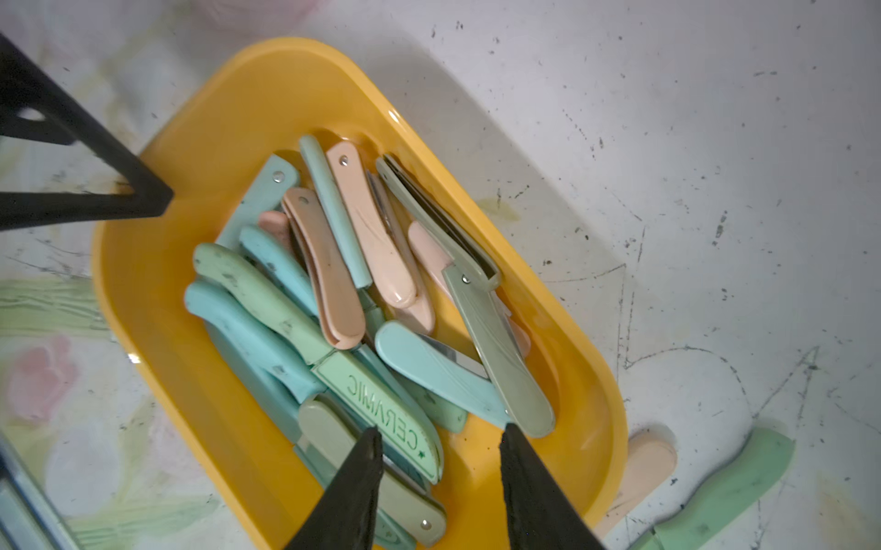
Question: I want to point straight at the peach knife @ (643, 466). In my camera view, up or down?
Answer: down

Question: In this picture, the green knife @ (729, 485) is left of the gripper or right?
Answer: right

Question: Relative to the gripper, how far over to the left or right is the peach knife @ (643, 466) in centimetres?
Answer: 11.3 to the right

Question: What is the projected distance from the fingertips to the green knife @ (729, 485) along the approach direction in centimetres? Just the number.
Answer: 3.9

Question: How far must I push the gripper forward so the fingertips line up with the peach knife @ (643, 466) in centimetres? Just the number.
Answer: 4.5

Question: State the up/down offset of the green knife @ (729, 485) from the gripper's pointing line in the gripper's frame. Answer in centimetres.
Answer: 8.3 down

